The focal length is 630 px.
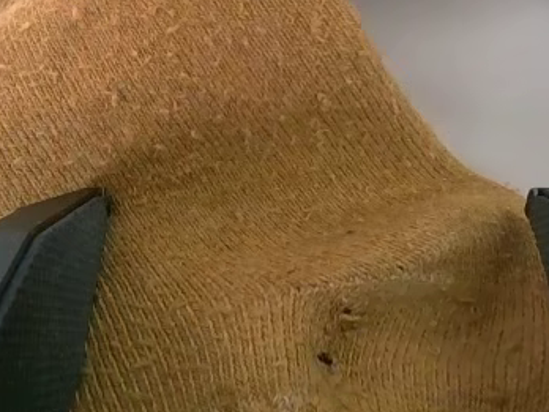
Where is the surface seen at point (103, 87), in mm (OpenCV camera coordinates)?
(-27, -19, 97)

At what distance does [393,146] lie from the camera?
0.337ft

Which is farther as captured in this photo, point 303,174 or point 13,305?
point 303,174

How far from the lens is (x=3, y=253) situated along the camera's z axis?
0.233 ft

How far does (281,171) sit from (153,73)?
0.026 meters

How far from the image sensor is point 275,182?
0.103m

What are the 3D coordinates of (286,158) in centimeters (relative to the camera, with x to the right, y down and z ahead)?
(0.2, -0.8, 10.2)

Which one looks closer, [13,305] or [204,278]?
[13,305]

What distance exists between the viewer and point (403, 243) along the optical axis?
0.096 meters

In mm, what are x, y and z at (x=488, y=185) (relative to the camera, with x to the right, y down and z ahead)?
(37, -4, 108)

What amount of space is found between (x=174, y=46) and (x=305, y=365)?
52 mm

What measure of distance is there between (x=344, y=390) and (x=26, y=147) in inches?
2.41

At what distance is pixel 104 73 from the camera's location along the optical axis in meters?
0.097

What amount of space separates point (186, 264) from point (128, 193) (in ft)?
0.050

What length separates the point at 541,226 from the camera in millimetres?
94

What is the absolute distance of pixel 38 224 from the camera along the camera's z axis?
78 millimetres

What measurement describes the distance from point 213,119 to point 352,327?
39mm

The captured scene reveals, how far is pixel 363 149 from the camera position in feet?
0.336

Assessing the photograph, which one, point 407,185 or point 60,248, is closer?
point 60,248

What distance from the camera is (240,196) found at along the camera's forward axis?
0.102 meters

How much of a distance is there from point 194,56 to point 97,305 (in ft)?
0.136
